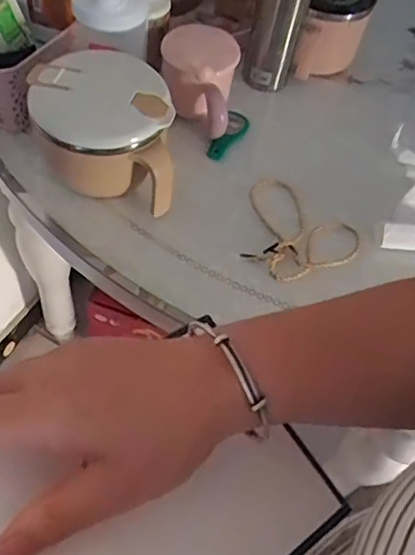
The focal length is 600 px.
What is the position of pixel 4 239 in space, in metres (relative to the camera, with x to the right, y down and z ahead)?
(-0.414, -0.078, 1.189)

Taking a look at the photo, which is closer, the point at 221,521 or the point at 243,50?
the point at 221,521

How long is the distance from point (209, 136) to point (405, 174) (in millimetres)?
277

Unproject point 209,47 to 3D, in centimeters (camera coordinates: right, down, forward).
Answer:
(0.3, -30.8, 79.0)

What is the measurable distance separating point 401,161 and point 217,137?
26.6 centimetres

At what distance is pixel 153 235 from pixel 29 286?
0.78 meters

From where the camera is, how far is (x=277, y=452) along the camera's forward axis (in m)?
0.35

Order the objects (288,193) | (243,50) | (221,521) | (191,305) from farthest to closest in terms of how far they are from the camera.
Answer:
1. (243,50)
2. (288,193)
3. (191,305)
4. (221,521)

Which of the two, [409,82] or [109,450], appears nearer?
[109,450]

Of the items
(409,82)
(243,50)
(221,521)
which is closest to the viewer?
(221,521)

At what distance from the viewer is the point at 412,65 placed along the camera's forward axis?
46.27 inches

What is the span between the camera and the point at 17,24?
0.77 m

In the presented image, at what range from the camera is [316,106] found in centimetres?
96.2

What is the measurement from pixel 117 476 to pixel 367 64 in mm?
957

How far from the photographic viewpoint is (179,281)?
0.67 metres

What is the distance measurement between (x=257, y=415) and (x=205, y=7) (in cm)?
99.1

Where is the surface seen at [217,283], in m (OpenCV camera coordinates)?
(0.010, 0.007, 0.673)

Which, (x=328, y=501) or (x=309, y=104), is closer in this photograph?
(x=328, y=501)

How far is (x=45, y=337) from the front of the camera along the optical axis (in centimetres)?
153.6

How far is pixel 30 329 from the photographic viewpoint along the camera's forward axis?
1.52 metres

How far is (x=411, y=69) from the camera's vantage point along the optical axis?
1158 mm

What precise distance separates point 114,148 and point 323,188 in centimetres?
32.6

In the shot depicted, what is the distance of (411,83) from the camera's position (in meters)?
1.10
